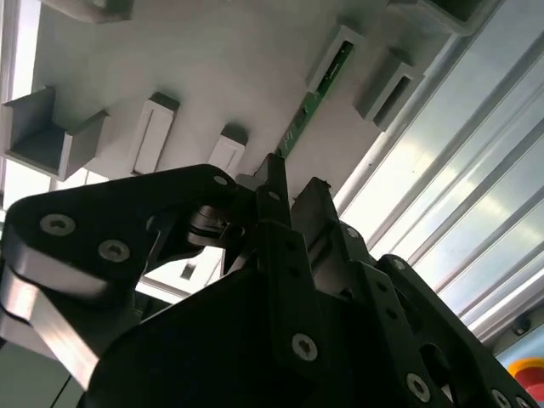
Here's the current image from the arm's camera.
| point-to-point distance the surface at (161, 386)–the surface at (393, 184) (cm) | 21.6 |
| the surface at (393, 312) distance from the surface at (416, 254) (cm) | 20.6 |
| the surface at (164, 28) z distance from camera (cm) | 18.6 |
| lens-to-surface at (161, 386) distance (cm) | 5.5 |
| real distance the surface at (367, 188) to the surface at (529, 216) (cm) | 12.5 |
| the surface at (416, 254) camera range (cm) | 27.1 |
